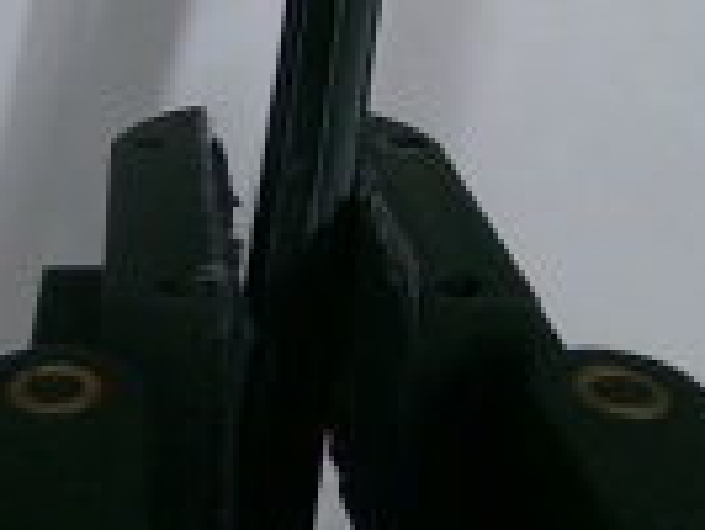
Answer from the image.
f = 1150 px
Between point (182,474) and point (479,60), the one lying at greater depth is point (479,60).
The direct distance between point (299,331) and point (98,463) works out to 3 cm.
Between point (182,474) and point (479,60), the distance is 9 cm.
Seen from the camera, point (379,198) lies at a depth of 9 cm.
In this photo, of point (299,331) and point (98,463), the one closer to the camera is point (98,463).
From the viewpoint of this photo, point (437,331) is 8 cm away.
The camera is separated from point (172,177) by 9 cm.
